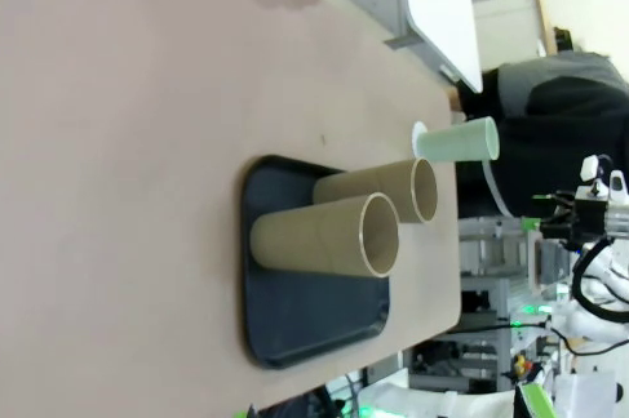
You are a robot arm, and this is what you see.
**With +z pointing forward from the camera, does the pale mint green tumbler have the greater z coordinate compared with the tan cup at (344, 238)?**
yes

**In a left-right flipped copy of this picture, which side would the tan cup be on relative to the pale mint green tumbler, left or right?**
right

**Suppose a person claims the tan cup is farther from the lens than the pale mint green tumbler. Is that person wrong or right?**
wrong

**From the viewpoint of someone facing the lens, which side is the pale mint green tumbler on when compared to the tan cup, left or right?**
left

